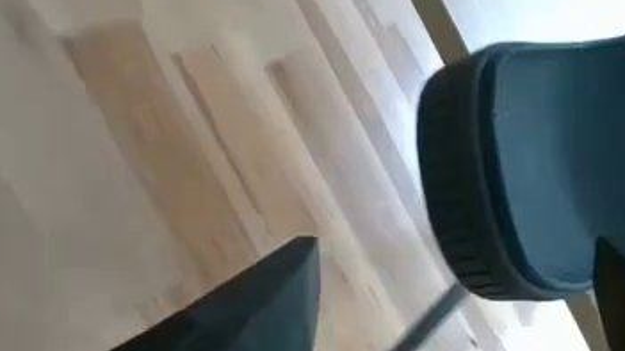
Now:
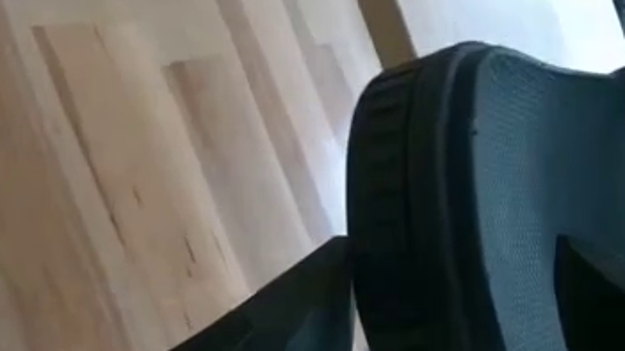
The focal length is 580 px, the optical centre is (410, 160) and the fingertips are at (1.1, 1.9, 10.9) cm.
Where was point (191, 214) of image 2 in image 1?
[300, 180]
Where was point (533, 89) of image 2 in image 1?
[551, 70]
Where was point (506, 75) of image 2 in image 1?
[525, 65]
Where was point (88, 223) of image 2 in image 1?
[230, 196]
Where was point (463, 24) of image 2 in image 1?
[499, 1]
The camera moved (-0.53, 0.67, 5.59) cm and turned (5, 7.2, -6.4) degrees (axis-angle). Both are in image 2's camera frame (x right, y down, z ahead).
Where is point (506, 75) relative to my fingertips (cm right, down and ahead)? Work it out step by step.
Match in image 1: (525, 65)
Lens distortion: small
Without the rotation = (525, 65) rotated by (-5, -7.2, 6.4) degrees = (457, 127)
Shift in y = 127 - 75 = 52 px
Pixels from centre = 127 - 160 = -33 px
Depth = (focal length * move down - pixels from centre * move ahead) / shift = (580 * 0.67 - (-33) * 5.59) / 52 = (388.6 - (-184.47)) / 52 = 573.07 / 52 = 11.0 cm
Right of the camera = (x - centre x) * depth / focal length = (506 - 410) * 11.0 / 580 = 1.8 cm
Down from the camera = (y - centre y) * depth / focal length = (75 - 160) * 11.0 / 580 = -1.6 cm
From the fingertips = (right, down, depth) - fingertips = (1.8, -1.6, 11.0) - (1.1, 1.9, 10.9) = (0.7, -3.5, 0.1) cm
Would the fingertips close on that exact spot? no
